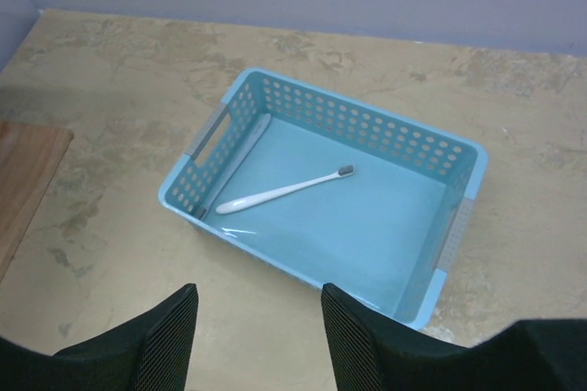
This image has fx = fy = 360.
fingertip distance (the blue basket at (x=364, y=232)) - 30.5 cm.
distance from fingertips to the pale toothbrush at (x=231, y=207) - 30.9 cm.
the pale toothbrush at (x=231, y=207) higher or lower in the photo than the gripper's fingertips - Higher.
